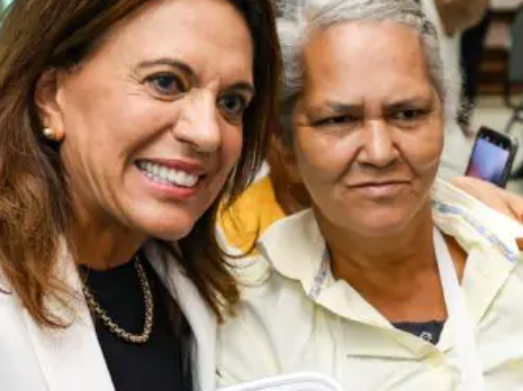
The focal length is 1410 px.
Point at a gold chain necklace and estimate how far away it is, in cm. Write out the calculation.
Location: (118, 327)
Edges: (126, 341), (137, 255)
Size in pixels = √((137 − 126)² + (341 − 255)²) = 87 px
Actual size ≈ 7.7 cm
Distance = focal length × actual size ÷ size in pixels = 1410 × 7.7 ÷ 87 = 124.8 cm
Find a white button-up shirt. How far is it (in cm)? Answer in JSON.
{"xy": [406, 383], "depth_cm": 132.5}
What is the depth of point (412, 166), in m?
1.35
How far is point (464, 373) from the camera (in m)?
1.31
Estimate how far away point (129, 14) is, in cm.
116.4
